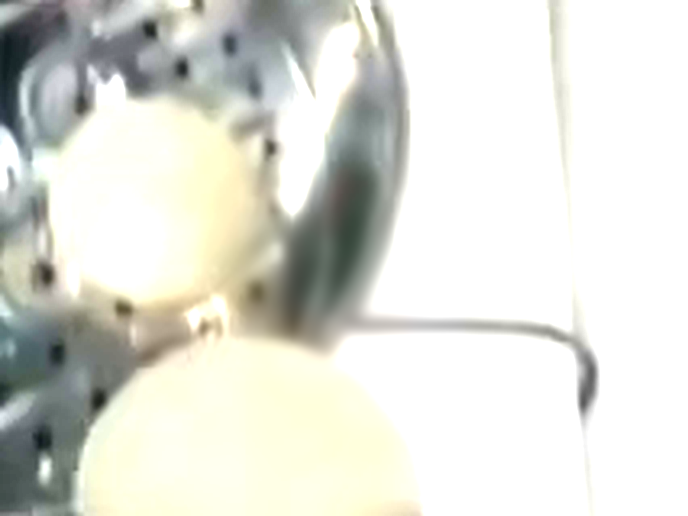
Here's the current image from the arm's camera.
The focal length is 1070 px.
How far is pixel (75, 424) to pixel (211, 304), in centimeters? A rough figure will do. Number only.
7

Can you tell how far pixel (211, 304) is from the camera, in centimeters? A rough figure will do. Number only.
40

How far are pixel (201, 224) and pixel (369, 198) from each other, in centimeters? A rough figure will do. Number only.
6

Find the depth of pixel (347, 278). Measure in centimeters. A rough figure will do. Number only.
34

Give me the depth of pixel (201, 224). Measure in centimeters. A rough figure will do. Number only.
37

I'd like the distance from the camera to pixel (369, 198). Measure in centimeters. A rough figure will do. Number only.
36

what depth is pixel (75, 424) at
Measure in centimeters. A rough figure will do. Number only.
36

